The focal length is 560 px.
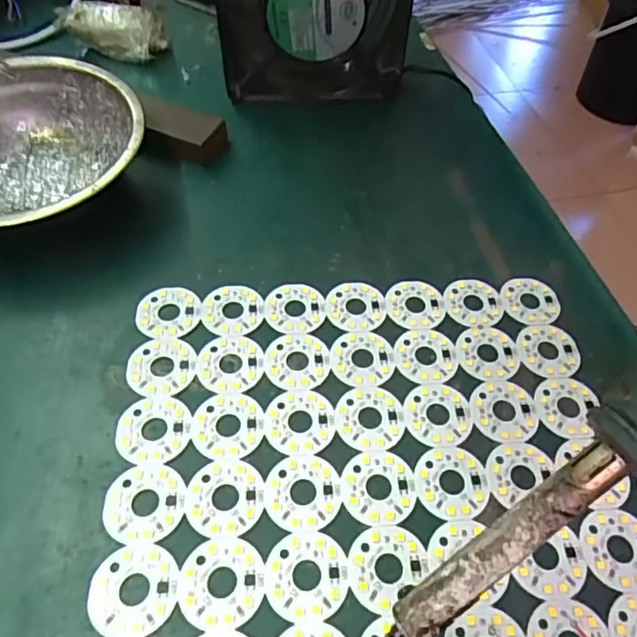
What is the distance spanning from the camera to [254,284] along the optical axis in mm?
292

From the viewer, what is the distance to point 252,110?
0.382m

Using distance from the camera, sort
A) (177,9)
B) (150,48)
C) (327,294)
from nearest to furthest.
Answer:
1. (327,294)
2. (150,48)
3. (177,9)

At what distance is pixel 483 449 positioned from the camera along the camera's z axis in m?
0.243

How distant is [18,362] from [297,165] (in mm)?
189

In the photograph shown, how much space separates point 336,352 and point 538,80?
2036 mm

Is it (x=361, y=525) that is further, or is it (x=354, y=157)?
(x=354, y=157)

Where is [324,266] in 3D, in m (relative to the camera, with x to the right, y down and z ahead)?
(0.004, -0.028, 0.301)

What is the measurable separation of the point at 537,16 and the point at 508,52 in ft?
0.873

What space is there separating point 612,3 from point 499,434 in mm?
1707

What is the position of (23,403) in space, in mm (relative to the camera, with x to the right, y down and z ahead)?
(-127, 37, 252)

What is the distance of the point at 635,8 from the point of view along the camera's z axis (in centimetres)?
143.1

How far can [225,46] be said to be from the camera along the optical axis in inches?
14.55

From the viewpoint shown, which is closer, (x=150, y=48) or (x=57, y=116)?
(x=57, y=116)

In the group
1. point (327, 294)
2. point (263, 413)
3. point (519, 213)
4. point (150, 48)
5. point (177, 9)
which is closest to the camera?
point (263, 413)

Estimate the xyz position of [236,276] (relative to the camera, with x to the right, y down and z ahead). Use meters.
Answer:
(-0.042, -0.022, 0.295)

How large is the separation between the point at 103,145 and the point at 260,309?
0.152 m

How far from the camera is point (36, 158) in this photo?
338mm

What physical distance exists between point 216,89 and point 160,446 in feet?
0.861

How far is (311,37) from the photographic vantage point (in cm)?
35.2

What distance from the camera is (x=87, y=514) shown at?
0.225 meters

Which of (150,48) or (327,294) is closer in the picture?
(327,294)

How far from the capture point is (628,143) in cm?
163.7
